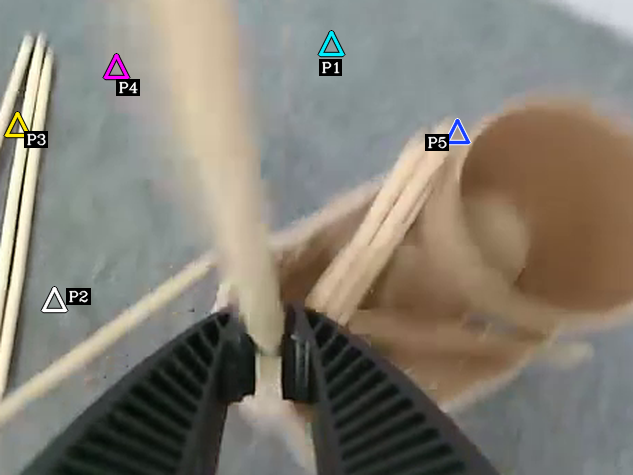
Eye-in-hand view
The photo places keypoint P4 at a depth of 36.1 centimeters.
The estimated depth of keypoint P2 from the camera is 32.1 centimeters.
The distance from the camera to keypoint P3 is 34.0 centimeters.
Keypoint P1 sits 39.6 centimeters from the camera.
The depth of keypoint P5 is 39.8 centimeters.
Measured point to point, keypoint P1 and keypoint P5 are 9.8 centimeters apart.
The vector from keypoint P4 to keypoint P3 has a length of 6.4 centimeters.
